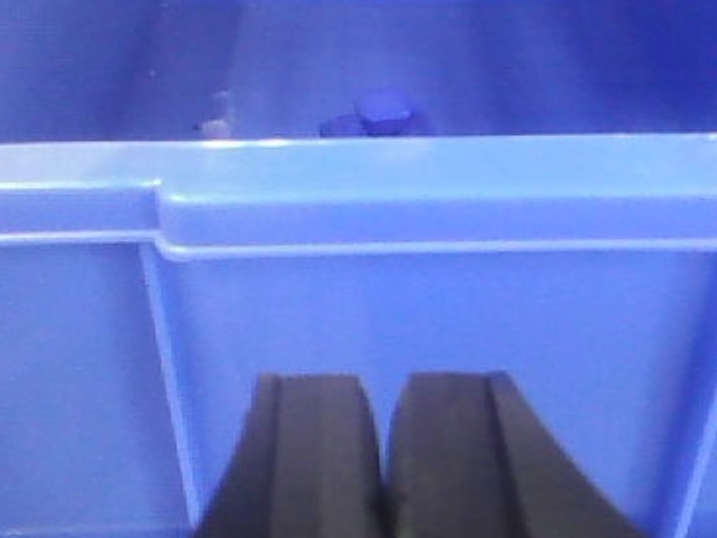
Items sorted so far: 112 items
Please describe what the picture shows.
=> The picture shows the dark jaws of a gripper in front of a blue plastic container with a raised rim, with a few indistinct items partly visible beyond the rim.
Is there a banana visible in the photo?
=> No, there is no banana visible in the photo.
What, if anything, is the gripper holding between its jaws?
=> Nothing
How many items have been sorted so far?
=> 112 items
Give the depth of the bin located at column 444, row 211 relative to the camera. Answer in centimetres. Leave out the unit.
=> 19.2
